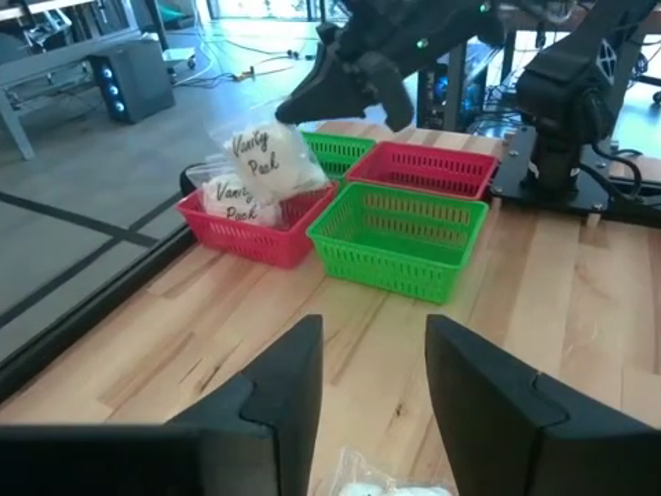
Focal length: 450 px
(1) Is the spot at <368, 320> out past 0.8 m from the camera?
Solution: No.
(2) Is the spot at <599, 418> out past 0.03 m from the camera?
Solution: Yes.
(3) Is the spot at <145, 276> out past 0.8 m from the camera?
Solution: No.
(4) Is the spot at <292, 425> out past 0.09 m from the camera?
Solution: No.
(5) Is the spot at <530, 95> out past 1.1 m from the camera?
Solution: No.
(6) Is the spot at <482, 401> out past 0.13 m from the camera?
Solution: No.
